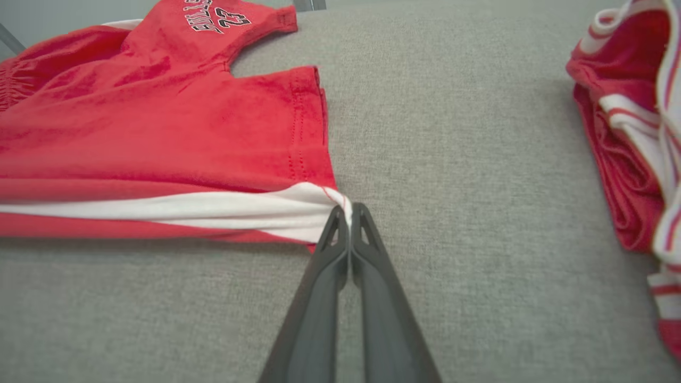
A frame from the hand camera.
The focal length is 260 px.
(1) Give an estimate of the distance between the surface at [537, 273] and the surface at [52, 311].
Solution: 23.2 centimetres
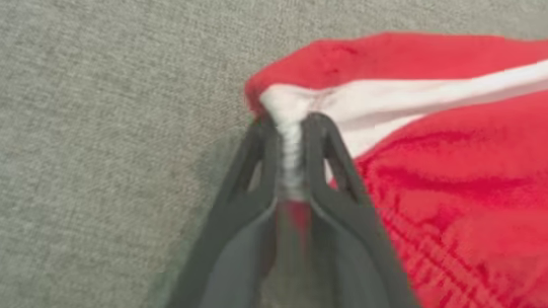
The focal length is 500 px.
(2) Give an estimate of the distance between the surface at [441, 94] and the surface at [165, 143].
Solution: 8.6 centimetres
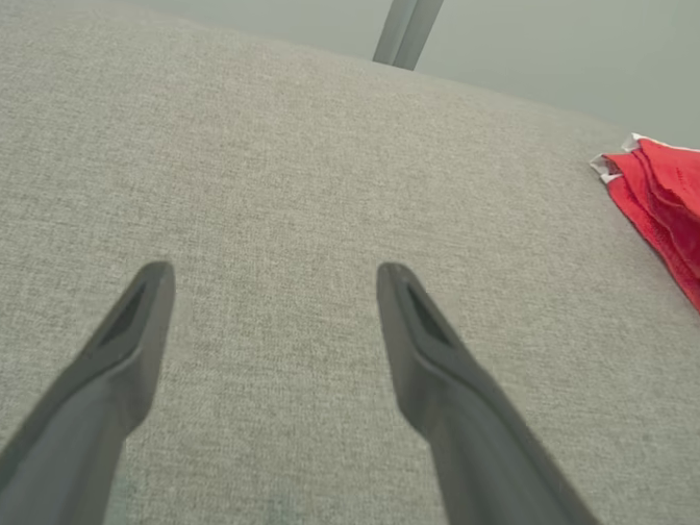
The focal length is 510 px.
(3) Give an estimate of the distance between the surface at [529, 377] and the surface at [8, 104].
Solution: 27.2 centimetres
